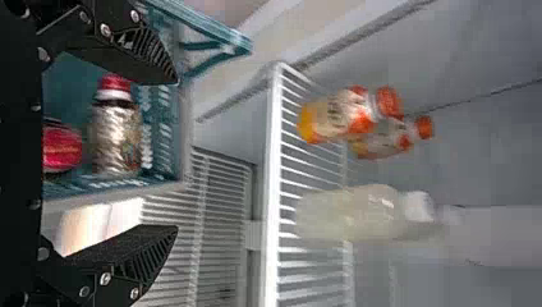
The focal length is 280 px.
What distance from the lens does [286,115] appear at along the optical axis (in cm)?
40.3

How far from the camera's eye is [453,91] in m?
0.483

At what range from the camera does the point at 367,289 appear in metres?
0.488

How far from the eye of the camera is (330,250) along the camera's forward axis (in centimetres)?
40.2

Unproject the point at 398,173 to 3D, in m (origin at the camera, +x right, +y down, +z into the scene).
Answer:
(0.262, 0.045, 0.590)

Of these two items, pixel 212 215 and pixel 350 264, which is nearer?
pixel 350 264

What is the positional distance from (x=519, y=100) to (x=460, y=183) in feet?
0.549

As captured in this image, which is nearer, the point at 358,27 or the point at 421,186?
the point at 358,27

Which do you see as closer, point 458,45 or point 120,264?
point 120,264

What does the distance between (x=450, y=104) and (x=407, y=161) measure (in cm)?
13.8

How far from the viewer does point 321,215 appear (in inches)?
13.05

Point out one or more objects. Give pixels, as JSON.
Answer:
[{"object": "red-capped bottle", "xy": [116, 137]}]

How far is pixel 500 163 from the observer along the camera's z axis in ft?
1.539

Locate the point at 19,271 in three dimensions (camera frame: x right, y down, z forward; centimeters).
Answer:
(-7.1, 3.3, 7.7)

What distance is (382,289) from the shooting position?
516 mm

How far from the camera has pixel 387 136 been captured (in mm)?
451

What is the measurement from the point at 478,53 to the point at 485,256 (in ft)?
1.054

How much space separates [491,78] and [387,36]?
0.718ft
